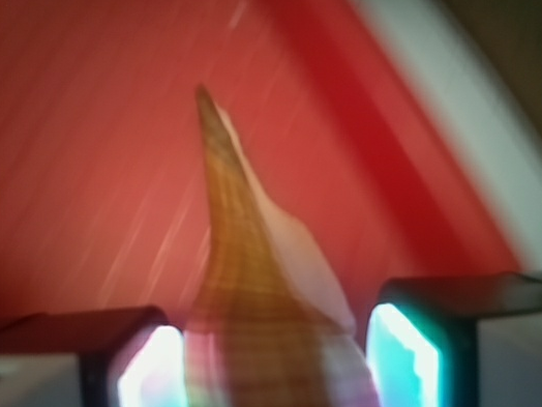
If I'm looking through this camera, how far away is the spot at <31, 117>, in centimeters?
around 8.7 centimeters
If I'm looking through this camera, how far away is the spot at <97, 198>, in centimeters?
around 8.6 centimeters
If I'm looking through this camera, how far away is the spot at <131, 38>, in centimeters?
around 9.6 centimeters
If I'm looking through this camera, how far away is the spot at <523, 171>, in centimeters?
around 10.0 centimeters
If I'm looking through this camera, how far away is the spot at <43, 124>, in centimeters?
around 8.7 centimeters
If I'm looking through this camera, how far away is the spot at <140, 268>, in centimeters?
around 8.3 centimeters
